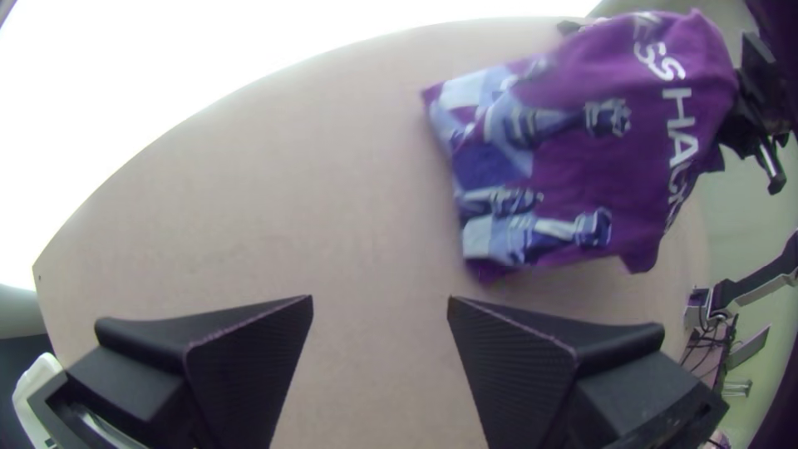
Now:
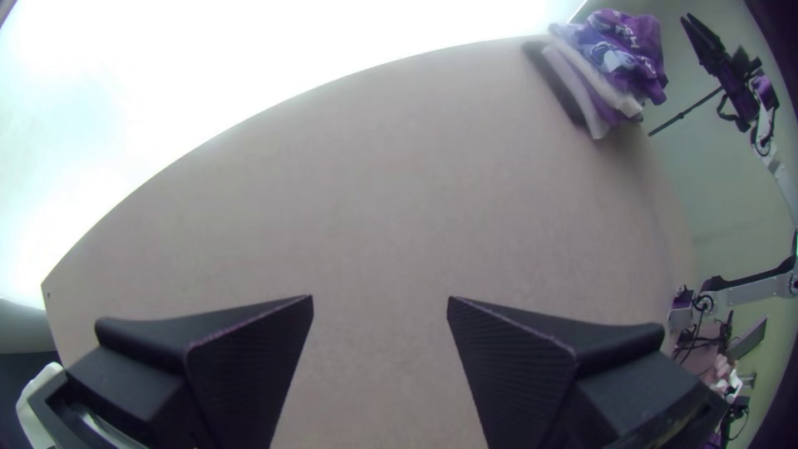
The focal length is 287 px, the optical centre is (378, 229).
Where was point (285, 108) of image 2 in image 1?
[308, 67]
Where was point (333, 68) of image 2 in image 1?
[362, 28]
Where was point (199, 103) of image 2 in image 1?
[207, 63]
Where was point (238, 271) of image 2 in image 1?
[252, 256]
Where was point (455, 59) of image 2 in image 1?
[491, 30]
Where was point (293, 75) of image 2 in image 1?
[317, 33]
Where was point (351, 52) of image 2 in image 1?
[381, 14]
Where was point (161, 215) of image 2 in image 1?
[159, 190]
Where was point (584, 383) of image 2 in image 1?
on the gripper
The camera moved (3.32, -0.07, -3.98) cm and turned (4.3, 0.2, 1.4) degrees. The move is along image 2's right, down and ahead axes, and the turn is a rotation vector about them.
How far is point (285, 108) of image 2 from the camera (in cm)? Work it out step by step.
Match in image 1: (308, 67)
Lens distortion: too large to triangulate
Depth ≈ 29.7 cm
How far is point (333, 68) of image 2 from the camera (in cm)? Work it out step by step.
Match in image 1: (362, 28)
Lens distortion: too large to triangulate
Depth ≈ 32.3 cm
